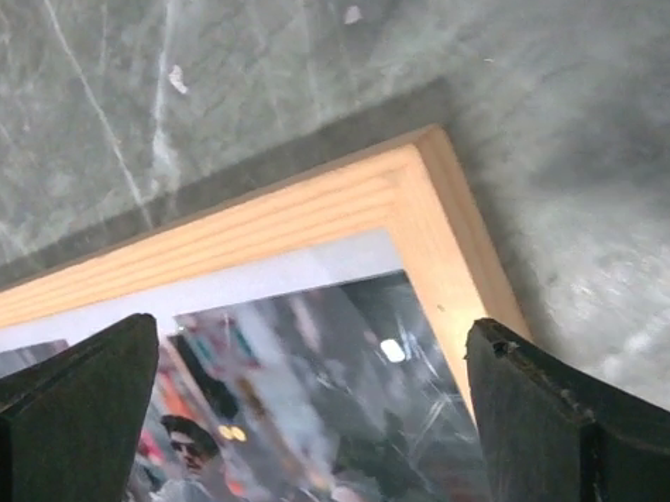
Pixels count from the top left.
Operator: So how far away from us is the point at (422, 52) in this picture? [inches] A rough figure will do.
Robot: 7
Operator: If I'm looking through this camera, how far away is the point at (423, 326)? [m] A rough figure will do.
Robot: 0.20
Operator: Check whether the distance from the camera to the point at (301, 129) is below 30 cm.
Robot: Yes
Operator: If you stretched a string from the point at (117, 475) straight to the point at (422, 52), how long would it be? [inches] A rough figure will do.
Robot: 5
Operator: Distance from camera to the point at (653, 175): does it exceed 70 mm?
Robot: Yes
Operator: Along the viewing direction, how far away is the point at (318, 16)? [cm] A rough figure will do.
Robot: 18
